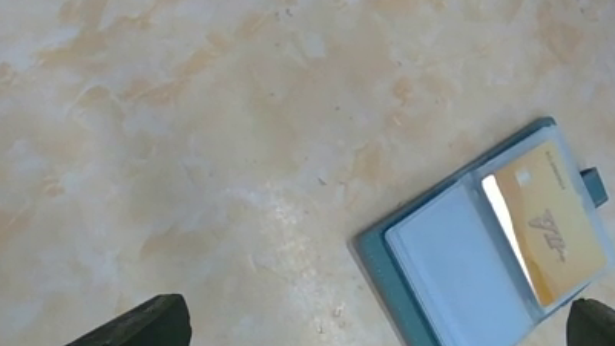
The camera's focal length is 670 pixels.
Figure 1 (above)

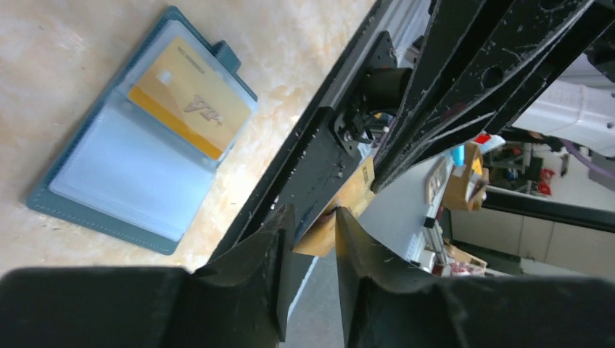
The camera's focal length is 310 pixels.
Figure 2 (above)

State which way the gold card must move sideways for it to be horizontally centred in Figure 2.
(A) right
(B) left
(A)
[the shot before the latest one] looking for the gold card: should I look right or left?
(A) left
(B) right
(B)
